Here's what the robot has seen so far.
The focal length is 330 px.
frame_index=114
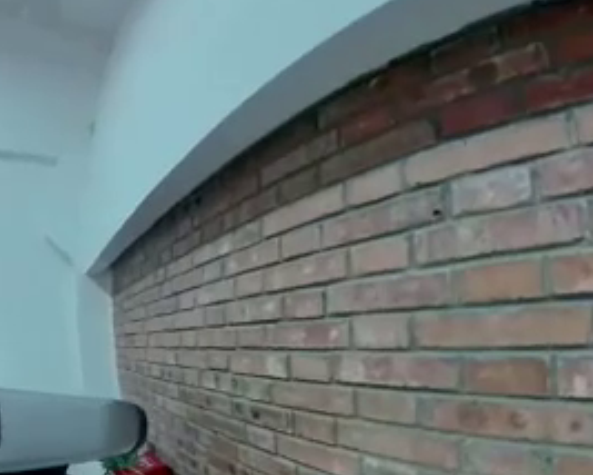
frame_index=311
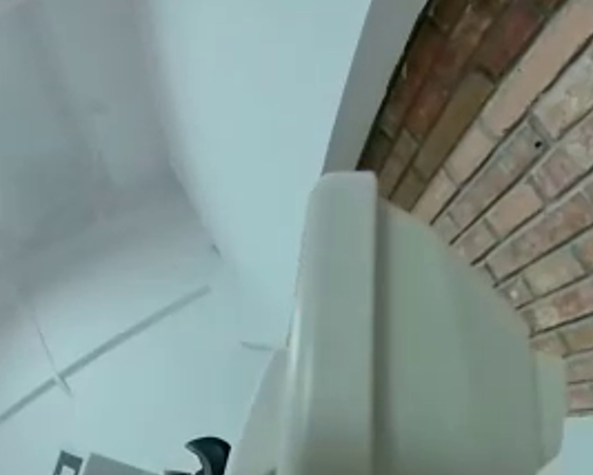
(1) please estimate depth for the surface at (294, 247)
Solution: Roughly 98.9 cm
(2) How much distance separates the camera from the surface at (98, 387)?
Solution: Roughly 201.4 cm
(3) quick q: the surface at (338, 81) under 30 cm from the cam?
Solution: No
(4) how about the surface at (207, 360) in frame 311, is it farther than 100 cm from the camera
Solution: Yes
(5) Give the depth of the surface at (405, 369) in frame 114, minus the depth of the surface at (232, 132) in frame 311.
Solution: -62.1 cm
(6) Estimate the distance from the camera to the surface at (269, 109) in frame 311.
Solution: Roughly 74.9 cm
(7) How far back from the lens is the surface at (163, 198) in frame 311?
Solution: Roughly 275.7 cm
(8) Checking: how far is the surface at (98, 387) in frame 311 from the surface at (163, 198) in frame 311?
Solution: Roughly 145.9 cm
